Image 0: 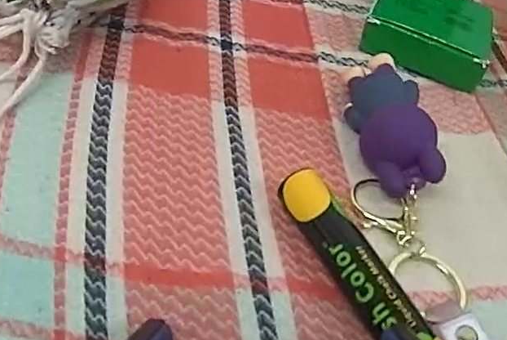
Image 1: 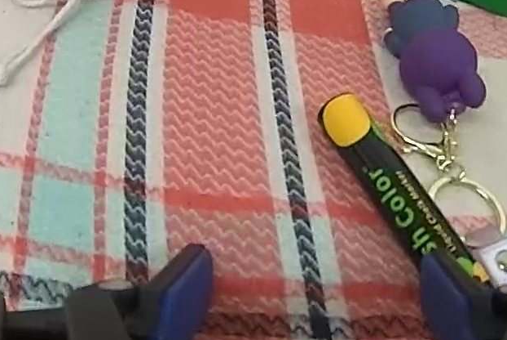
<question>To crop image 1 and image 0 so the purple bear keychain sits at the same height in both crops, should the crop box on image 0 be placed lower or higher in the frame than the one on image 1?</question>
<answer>Lower.</answer>
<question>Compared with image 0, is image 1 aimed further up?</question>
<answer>No.</answer>
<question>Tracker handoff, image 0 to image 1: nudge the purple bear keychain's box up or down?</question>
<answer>Up.</answer>
